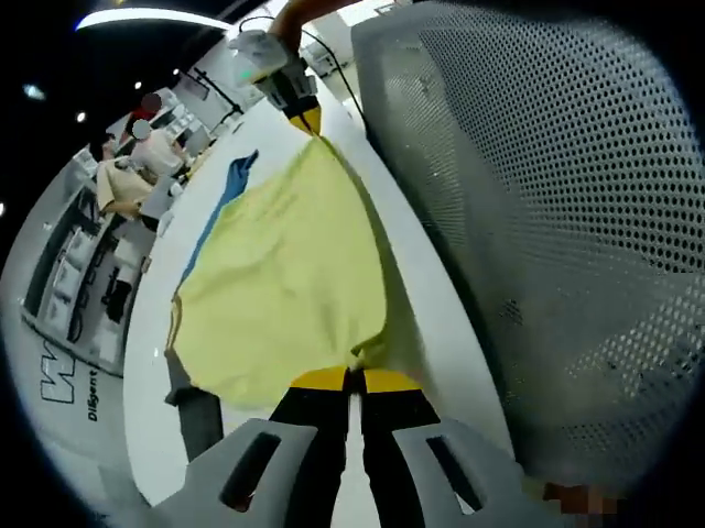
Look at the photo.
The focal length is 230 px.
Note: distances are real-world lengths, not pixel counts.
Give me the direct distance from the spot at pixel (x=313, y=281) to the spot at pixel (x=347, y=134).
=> Around 24.4 centimetres.
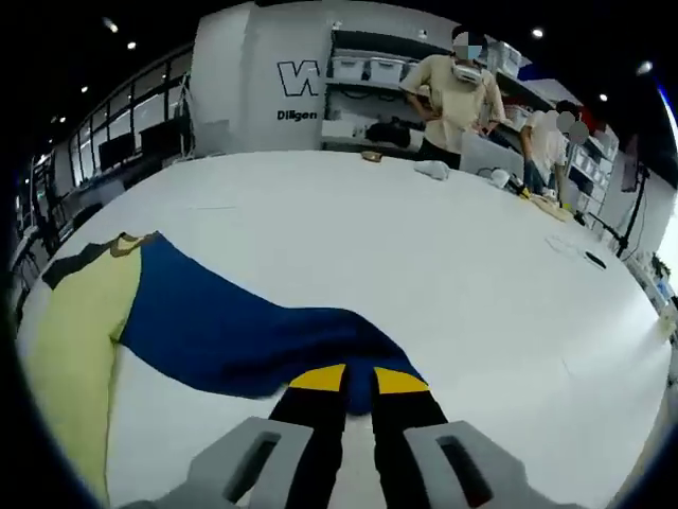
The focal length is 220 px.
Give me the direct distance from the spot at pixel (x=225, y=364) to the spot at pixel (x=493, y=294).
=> Around 29.8 centimetres.
